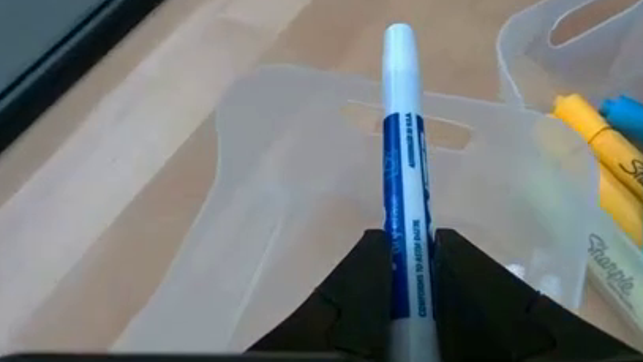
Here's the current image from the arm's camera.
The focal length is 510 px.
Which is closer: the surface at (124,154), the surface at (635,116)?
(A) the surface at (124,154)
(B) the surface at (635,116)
B
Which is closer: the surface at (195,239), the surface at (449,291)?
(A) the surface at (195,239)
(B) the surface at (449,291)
B
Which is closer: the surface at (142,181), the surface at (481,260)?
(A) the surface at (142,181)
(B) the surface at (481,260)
B
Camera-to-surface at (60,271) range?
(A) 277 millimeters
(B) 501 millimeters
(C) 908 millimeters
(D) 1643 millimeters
A
